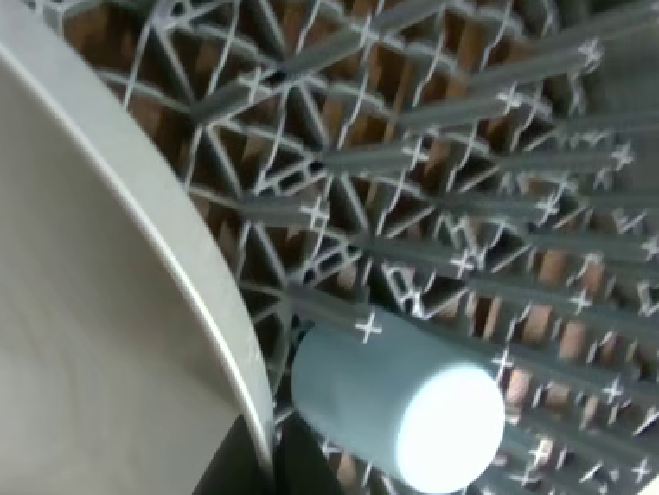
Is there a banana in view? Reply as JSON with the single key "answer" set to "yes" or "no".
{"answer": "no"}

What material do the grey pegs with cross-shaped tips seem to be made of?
Plastic

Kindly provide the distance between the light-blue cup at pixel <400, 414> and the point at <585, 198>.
23.4 centimetres

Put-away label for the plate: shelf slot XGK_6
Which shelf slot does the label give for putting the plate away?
XGK_6

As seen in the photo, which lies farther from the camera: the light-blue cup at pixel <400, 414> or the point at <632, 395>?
The point at <632, 395>

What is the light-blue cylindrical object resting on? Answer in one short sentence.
It is resting on what looks like a grey dish-drying rack.

